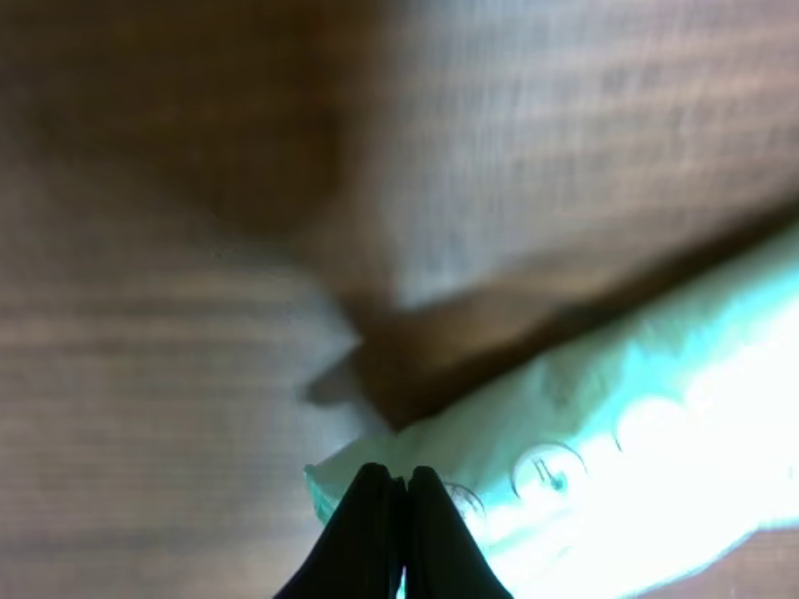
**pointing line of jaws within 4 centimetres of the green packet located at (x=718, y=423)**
No.

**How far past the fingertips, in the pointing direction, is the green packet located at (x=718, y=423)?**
Moving straight along its axis, the tool tip reaches the level of the green packet located at (x=718, y=423) after 1.6 centimetres.

